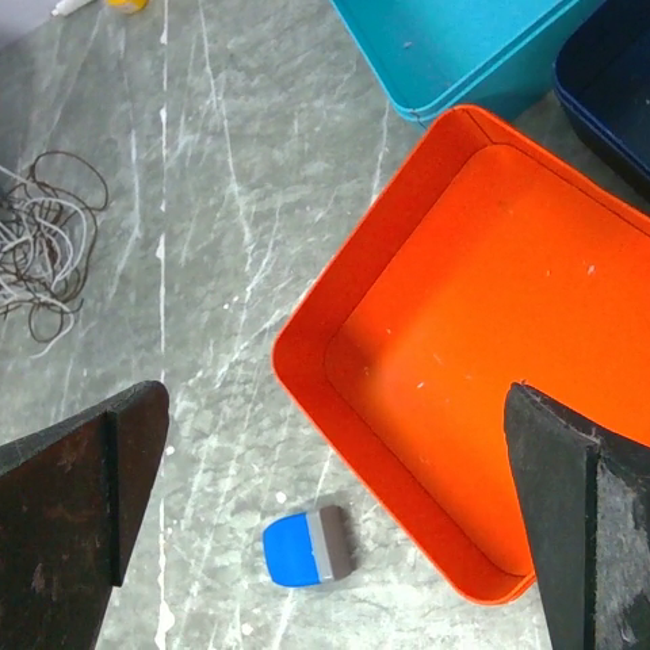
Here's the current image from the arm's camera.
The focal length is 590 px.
Operator: If you cut the photo in half but wanted to keep the part of the orange tray @ (x=504, y=278), which half would you throw away, right or left?
Robot: Left.
Operator: When the orange tray @ (x=504, y=278) is dragged toward the photo's centre, which side of it trails, left or right?
Robot: Right.
